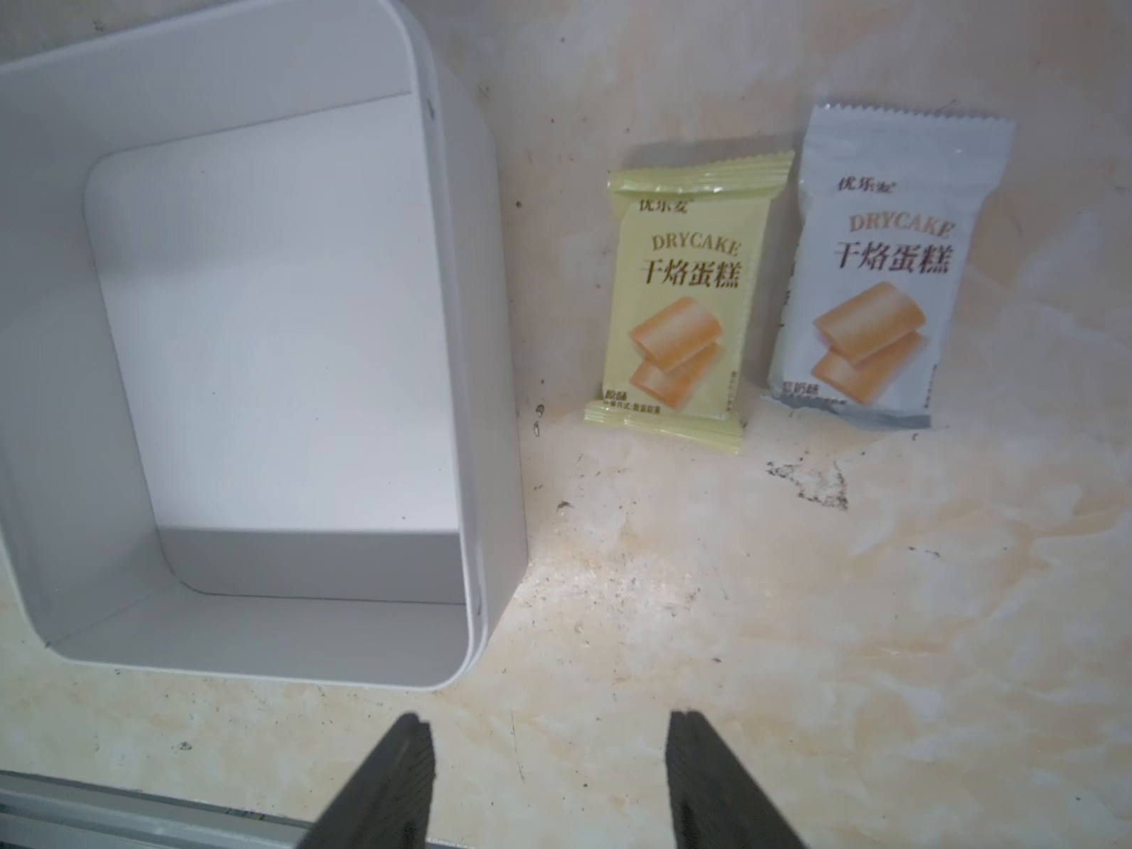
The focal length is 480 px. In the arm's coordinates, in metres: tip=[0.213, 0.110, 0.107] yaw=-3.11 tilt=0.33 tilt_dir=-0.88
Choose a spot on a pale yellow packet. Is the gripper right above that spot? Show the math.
Pale yellow packet: at (691, 214)
Going straight down, the gripper lands at: (606, 528)
Offset right in the image ≈ 0.024 m
Offset up in the image ≈ 0.104 m
Image right, in the arm's axes = (cos(yaw), sin(yaw)) = (cos(-3.11), sin(-3.11)) = (-1.000, -0.032)
Image up, in the arm's axes = (-sin(yaw), cos(yaw)) = (0.032, -1.000)
Move = offset right × image right + offset up × image up = 0.024 × (-1.000, -0.032) + 0.104 × (0.032, -1.000) = (-0.021, -0.105) m
Target = tip + move = (0.213, 0.110) + (-0.021, -0.105) = (0.192, 0.005) m
Distance to move = √((-0.021)² + (-0.105)²) = 0.107 m
Lined up (within 0.02 m)? 0.107 ≥ 0.02, so no
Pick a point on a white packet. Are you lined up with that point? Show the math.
White packet: at (898, 175)
Going straight down, the gripper lands at: (606, 528)
Offset right in the image ≈ 0.082 m
Offset up in the image ≈ 0.113 m
Image right, in the arm's axes = (cos(yaw), sin(yaw)) = (cos(-3.11), sin(-3.11)) = (-1.000, -0.032)
Image up, in the arm's axes = (-sin(yaw), cos(yaw)) = (0.032, -1.000)
Move = offset right × image right + offset up × image up = 0.082 × (-1.000, -0.032) + 0.113 × (0.032, -1.000) = (-0.078, -0.116) m
Target = tip + move = (0.213, 0.110) + (-0.078, -0.116) = (0.135, -0.006) m
Distance to move = √((-0.078)² + (-0.116)²) = 0.140 m
Lined up (within 0.02 m)? 0.140 ≥ 0.02, so no
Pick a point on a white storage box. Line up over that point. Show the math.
White storage box: at (201, 201)
Going straight down, the gripper lands at: (606, 528)
Offset right in the image ≈ -0.162 m
Offset up in the image ≈ 0.117 m
Image right, in the arm's axes = (cos(yaw), sin(yaw)) = (cos(-3.11), sin(-3.11)) = (-1.000, -0.032)
Image up, in the arm's axes = (-sin(yaw), cos(yaw)) = (0.032, -1.000)
Move = offset right × image right + offset up × image up = -0.162 × (-1.000, -0.032) + 0.117 × (0.032, -1.000) = (0.166, -0.112) m
Target = tip + move = (0.213, 0.110) + (0.166, -0.112) = (0.379, -0.002) m
Distance to move = √(0.166² + (-0.112)²) = 0.200 m
Lined up before the move (within 0.02 m)? 0.200 ≥ 0.02, so no
